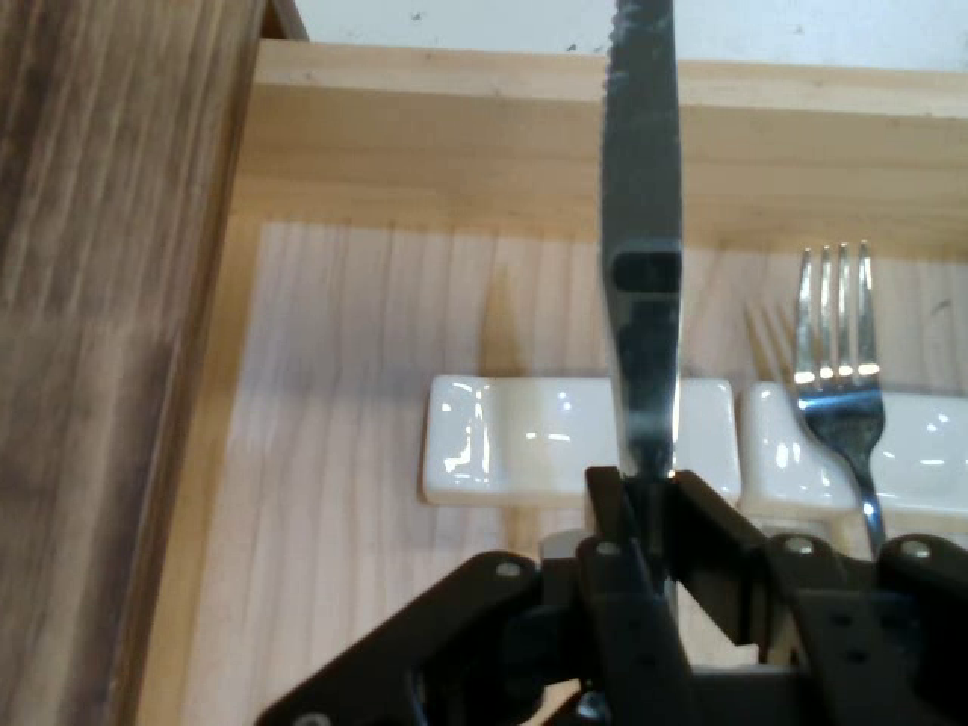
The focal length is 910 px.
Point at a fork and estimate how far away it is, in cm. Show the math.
Location: (838, 389)
Opposite edges: (798, 406), (880, 398)
Apparent size = sqrt((880 - 798)^2 + (406 - 398)^2) = 82 px
Physical size ≈ 2.6 cm
Depth = focal length * physical size / apparent size = 910 * 2.6 / 82 = 28.9 cm
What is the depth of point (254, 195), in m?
0.347
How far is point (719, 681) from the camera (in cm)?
10.8
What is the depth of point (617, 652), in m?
0.104
